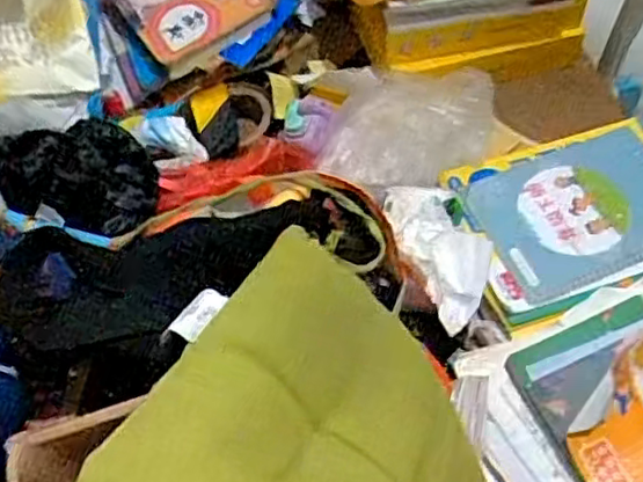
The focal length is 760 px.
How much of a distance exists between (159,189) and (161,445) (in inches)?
20.82

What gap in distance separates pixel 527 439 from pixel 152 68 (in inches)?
28.84

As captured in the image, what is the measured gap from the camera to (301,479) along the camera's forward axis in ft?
1.474

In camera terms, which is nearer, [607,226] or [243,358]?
[243,358]

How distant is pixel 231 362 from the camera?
46.9 centimetres

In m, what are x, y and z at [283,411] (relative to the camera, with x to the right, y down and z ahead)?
(-0.023, 0.105, 0.471)

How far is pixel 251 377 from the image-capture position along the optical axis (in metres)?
0.471

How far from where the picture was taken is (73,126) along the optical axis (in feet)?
2.820

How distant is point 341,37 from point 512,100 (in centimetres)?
30.7

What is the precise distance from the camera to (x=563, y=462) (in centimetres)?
75.8

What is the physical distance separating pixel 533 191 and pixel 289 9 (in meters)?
0.492

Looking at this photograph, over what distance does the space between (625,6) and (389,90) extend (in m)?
0.503

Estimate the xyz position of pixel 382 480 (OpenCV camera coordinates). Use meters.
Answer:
(0.038, 0.148, 0.473)

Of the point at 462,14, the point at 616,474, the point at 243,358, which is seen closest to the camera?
the point at 243,358

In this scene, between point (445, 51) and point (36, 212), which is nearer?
point (36, 212)

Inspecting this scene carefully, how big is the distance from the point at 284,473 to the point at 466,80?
26.68 inches

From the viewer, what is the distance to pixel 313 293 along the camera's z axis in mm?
519

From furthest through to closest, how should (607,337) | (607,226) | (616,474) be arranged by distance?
(607,226) > (607,337) > (616,474)

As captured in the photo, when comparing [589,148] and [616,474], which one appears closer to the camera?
[616,474]

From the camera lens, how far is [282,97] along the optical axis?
1.096m

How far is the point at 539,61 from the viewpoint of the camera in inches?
46.91

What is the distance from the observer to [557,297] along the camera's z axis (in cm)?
86.9

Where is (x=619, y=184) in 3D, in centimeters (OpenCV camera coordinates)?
(38.1, -7.2, 95.2)
